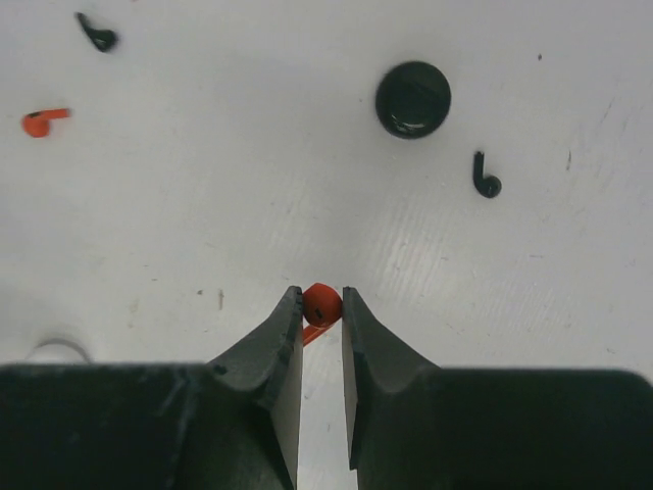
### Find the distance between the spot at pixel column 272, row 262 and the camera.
28.9 centimeters.

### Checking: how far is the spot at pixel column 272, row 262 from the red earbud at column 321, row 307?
15.2 centimeters.

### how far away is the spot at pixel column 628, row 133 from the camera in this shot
26.8 centimeters.

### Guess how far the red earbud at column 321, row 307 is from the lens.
14.2 centimeters.

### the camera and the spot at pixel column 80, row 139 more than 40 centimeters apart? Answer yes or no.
No.

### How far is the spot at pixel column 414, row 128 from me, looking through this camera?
25.7 centimeters.

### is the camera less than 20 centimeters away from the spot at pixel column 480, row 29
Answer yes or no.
No.

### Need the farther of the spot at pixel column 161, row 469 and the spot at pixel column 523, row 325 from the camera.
The spot at pixel column 523, row 325.

